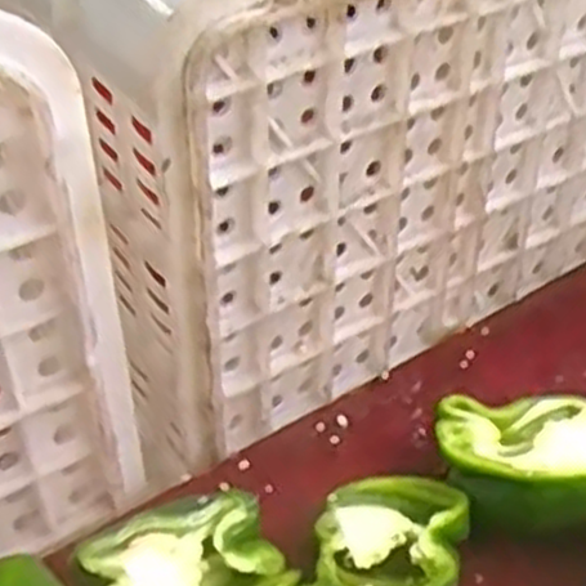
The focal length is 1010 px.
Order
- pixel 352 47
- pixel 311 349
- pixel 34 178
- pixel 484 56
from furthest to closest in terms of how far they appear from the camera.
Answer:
pixel 311 349 → pixel 484 56 → pixel 352 47 → pixel 34 178

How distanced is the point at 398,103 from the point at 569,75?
127 mm

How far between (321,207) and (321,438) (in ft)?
0.385

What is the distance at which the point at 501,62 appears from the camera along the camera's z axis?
1.610 feet

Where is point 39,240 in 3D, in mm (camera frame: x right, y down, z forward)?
(-96, -21, 393)

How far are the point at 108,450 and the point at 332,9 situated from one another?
0.735ft

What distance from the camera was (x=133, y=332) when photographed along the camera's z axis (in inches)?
21.14

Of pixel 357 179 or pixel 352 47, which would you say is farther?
pixel 357 179

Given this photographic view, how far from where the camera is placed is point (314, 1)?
0.406 meters

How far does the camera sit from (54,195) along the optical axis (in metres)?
0.386

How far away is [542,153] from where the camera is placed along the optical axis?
1.818ft

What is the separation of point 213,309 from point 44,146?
0.402 feet

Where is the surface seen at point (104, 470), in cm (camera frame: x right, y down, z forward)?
(-8.6, 8.2, 48.7)

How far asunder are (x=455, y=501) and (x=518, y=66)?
0.218 metres

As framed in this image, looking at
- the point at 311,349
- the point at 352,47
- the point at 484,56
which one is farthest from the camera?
the point at 311,349

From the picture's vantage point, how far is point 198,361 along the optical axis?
0.485m

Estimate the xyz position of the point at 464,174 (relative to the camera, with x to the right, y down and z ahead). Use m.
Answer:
(0.091, -0.063, 0.526)

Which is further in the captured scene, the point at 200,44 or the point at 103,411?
the point at 103,411

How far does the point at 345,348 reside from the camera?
1.820 ft

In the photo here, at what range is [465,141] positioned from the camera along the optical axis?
511mm

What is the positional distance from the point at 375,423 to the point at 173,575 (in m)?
0.140

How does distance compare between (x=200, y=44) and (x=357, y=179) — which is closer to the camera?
(x=200, y=44)

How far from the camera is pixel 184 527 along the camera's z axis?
1.380 feet
